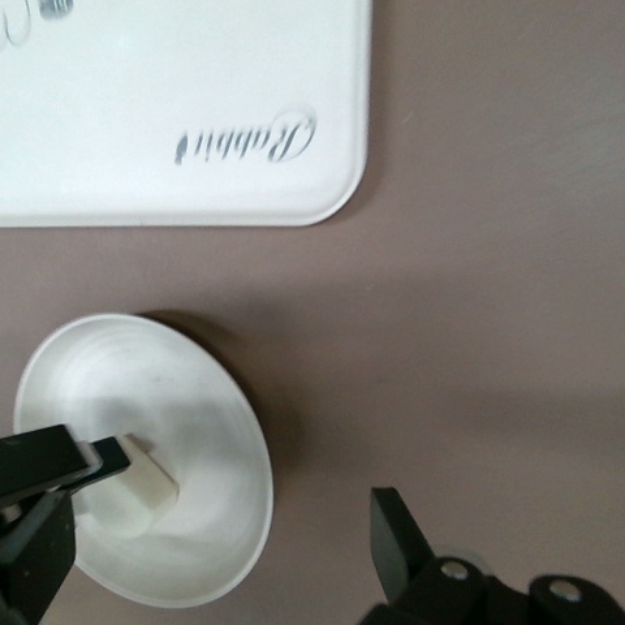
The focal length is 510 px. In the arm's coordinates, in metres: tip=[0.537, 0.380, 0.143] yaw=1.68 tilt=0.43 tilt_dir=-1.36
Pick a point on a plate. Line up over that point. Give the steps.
Plate: pixel (110, 374)
Where the gripper would land: (333, 385)
Gap right in the picture ~ -0.149 m
Gap up in the picture ~ -0.007 m, ignoring height (the point only appears above the landing spot because of the viewpoint)
Picture right, in the arm's axes = (cos(yaw), sin(yaw)) = (cos(1.68), sin(1.68)) = (-0.109, 0.994)
Picture up, in the arm's axes = (-sin(yaw), cos(yaw)) = (-0.994, -0.109)
Move = gap right * picture right + gap up * picture up = -0.149 * (-0.109, 0.994) + (-0.007) * (-0.994, -0.109) = (0.023, -0.147) m
Target = tip + move = (0.537, 0.380) + (0.023, -0.147) = (0.560, 0.233) m
Length of the move = sqrt(0.023**2 + (-0.147)**2) = 0.149 m
Lined up already (within 0.02 m)? 0.149 >= 0.02, so no
